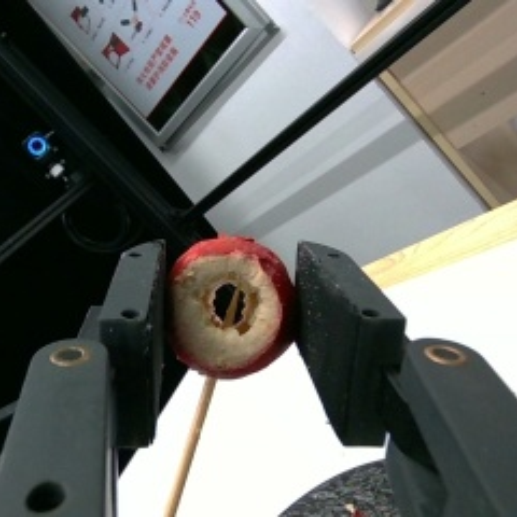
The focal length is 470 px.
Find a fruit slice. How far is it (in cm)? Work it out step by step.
Pixel: (214, 347)
Edge pixels: (232, 238), (232, 378)
Apparent size = 378 - 238 = 140 px
Actual size ≈ 3.1 cm
Distance from the camera = focal length * actual size / apparent size = 470 * 3.1 / 140 = 10.4 cm
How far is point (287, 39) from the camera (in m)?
1.362
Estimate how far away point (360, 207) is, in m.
1.566
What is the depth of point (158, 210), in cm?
156.8
